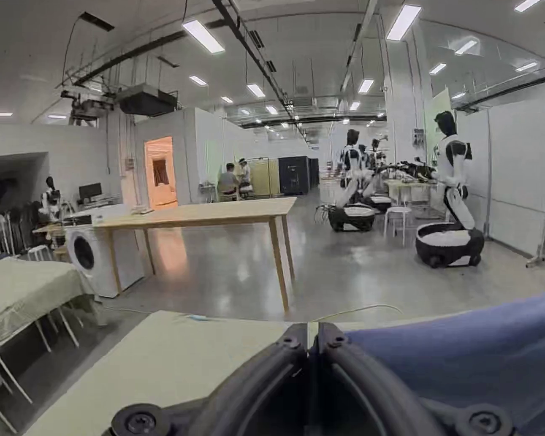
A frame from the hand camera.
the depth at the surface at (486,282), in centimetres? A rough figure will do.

Approximately 146cm.

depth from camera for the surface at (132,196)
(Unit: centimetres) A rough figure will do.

About 686cm.

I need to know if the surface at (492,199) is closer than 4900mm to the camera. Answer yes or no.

Yes

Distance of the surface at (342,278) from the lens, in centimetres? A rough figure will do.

Its depth is about 212cm.

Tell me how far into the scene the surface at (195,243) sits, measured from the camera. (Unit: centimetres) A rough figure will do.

About 395cm from the camera.

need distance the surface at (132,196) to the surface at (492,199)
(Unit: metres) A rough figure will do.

About 8.64m, straight-line.

